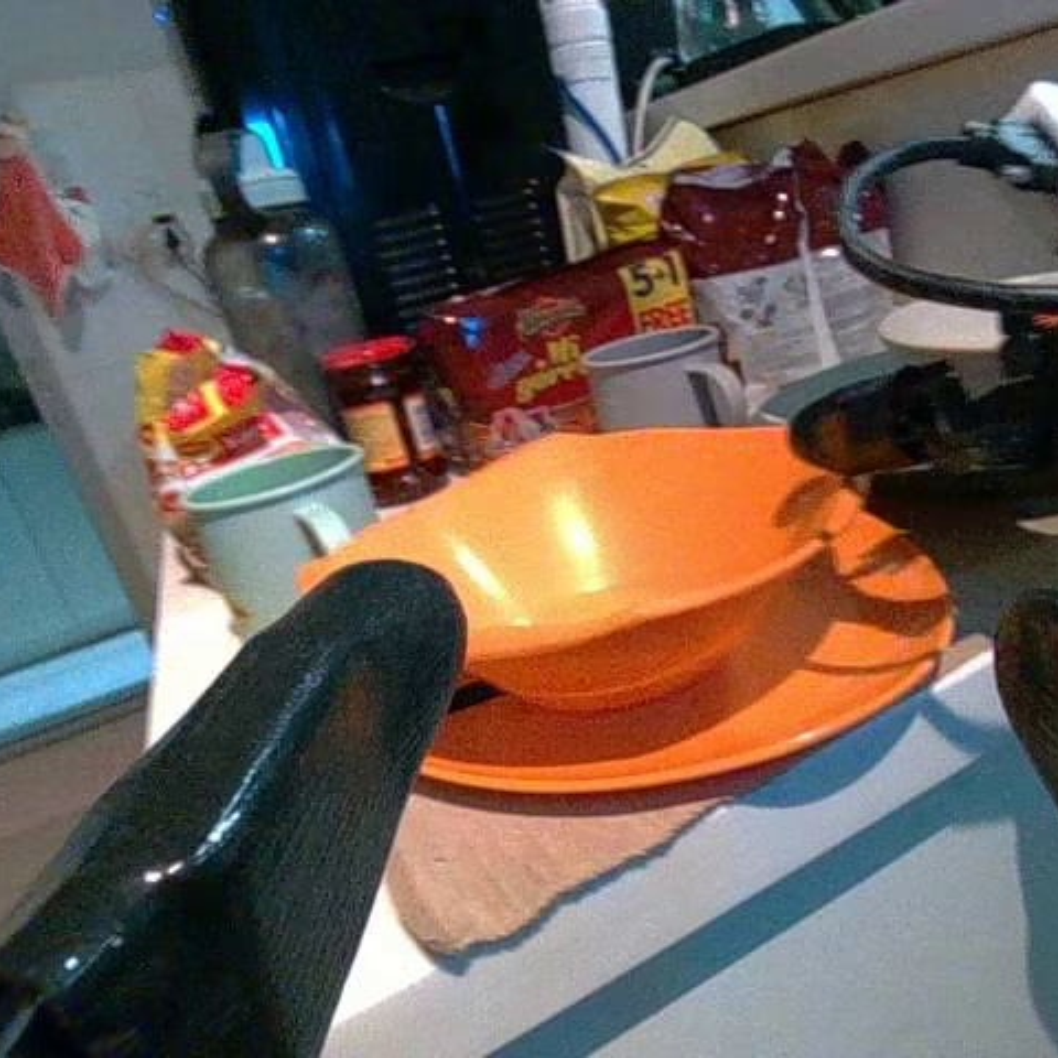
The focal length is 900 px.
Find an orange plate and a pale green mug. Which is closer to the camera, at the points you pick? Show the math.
Orange plate: at (854, 638), depth: about 29.4 cm
Pale green mug: at (272, 516), depth: about 37.8 cm
Compare the depths: 29.4 < 37.8
Closer to the camera: orange plate
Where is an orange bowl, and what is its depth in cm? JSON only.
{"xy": [613, 560], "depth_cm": 36.7}
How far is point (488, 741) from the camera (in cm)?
28.2
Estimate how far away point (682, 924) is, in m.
0.251
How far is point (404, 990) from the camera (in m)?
0.217
